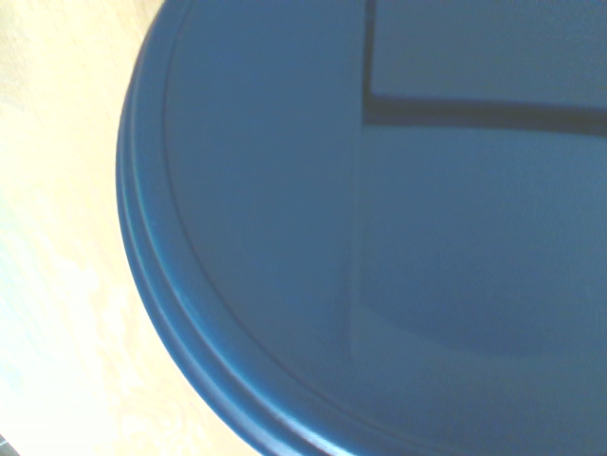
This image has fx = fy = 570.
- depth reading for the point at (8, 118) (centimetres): 31.0
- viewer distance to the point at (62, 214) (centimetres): 36.2
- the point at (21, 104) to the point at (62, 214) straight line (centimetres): 8.0
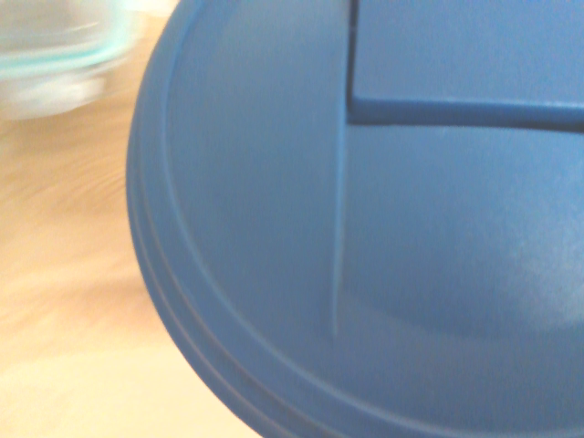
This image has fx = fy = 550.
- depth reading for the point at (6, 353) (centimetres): 36.9
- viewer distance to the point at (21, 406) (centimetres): 36.1
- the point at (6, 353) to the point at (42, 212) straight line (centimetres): 10.0
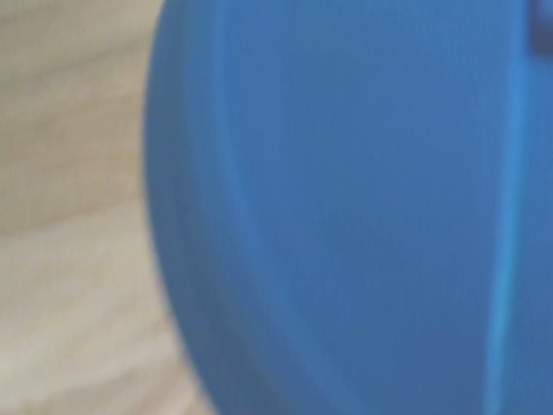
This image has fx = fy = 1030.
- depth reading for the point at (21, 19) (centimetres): 35.3
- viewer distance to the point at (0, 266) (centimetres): 33.2
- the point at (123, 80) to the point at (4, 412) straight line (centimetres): 10.9
